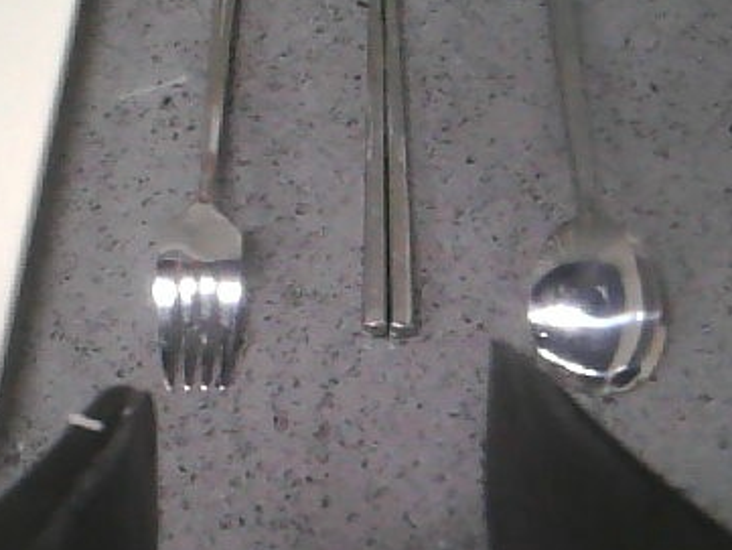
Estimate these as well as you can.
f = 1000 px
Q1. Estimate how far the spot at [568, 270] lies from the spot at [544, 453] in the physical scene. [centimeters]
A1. 19.7

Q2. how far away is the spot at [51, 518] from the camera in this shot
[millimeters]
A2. 84

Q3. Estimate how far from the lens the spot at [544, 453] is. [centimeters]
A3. 9.6

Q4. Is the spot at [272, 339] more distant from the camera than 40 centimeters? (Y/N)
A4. N

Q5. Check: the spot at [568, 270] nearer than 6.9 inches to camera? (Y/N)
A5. N

